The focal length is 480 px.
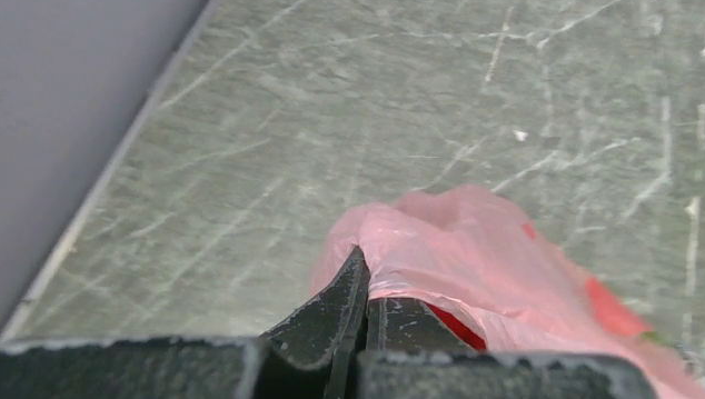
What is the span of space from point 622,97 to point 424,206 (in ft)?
0.812

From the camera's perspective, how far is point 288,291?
0.390m

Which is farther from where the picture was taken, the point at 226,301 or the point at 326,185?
the point at 326,185

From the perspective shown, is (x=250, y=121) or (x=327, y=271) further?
(x=250, y=121)

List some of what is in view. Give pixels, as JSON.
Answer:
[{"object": "bag", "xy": [483, 253]}]

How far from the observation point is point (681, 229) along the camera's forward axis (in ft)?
1.363

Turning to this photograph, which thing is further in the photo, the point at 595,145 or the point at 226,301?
the point at 595,145

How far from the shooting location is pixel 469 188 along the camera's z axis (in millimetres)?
420

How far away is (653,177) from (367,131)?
0.909ft

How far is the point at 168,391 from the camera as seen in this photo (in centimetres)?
3.3

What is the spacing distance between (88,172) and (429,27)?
348 millimetres

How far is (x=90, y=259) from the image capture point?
15.63 inches

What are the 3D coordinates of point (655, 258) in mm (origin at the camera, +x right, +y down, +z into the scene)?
(272, 53, 405)

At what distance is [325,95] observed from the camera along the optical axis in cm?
45.7

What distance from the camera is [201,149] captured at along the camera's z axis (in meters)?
0.434

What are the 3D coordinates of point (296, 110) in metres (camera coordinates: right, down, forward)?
(-0.051, -0.082, 0.450)

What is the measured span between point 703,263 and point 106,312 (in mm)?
506

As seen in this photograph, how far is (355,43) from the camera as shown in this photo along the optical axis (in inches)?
18.86
